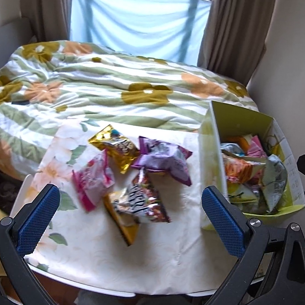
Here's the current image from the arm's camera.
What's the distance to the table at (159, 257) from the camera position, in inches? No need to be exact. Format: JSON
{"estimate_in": 11}

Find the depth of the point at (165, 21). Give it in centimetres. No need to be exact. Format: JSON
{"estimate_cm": 109}

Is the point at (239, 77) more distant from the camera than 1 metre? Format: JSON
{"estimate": true}

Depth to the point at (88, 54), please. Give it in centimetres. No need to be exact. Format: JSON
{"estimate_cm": 103}

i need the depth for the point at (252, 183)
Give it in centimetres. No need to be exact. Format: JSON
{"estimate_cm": 33}

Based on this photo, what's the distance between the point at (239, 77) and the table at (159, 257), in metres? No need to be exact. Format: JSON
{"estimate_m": 1.56}

